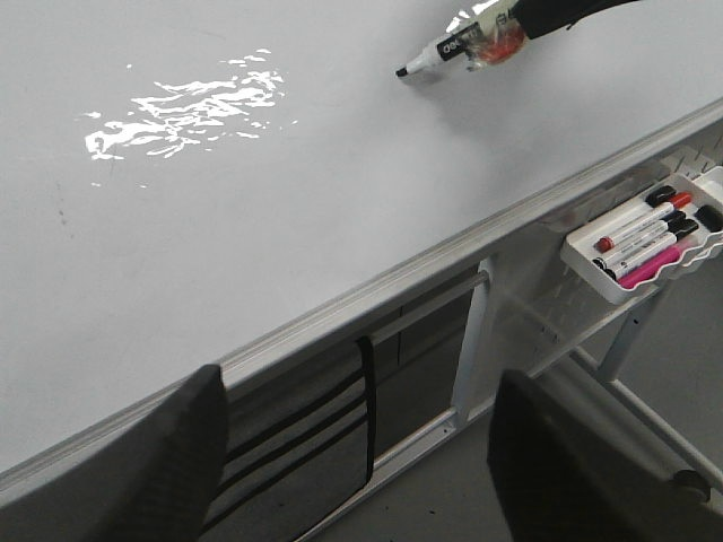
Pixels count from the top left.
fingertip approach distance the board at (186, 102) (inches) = 8.2
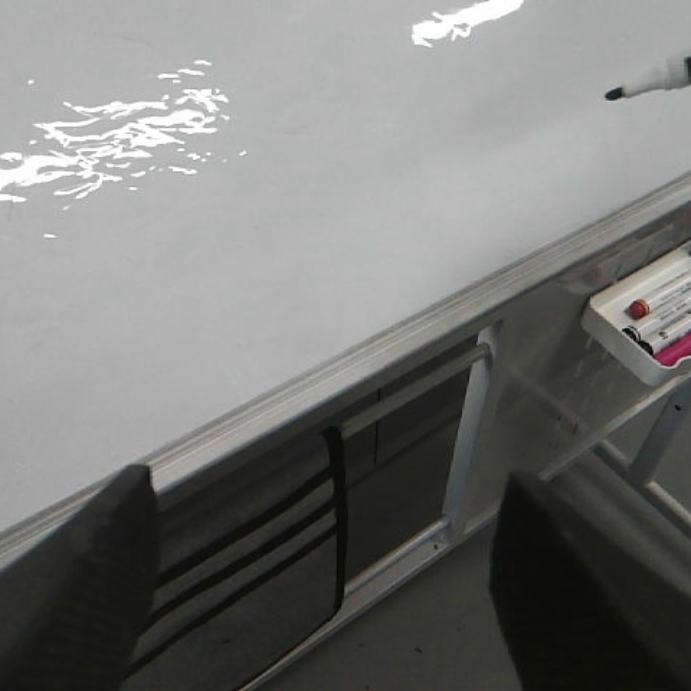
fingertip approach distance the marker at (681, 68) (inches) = 7.6
